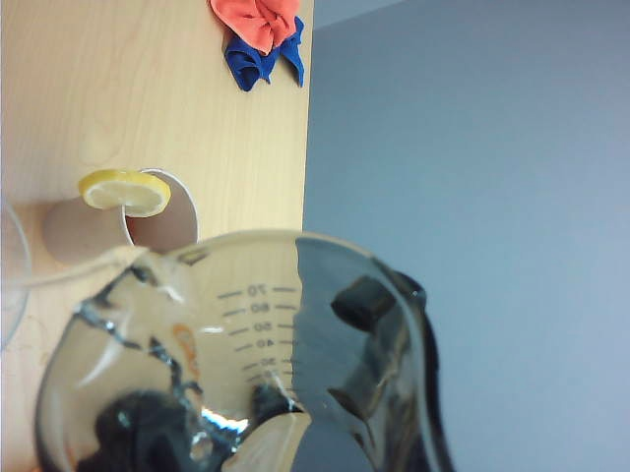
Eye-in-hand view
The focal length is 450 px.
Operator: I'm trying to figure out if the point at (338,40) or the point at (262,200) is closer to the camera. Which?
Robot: The nearer one is the point at (262,200).
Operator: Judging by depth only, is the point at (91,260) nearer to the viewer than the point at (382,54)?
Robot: yes
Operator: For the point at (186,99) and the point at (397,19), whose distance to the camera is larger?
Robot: the point at (397,19)
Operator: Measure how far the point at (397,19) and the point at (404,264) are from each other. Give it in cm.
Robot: approx 127 centimetres
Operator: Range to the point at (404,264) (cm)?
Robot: Looks like 161 centimetres.
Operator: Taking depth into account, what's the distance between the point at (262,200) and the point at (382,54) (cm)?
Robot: That's roughly 172 centimetres.
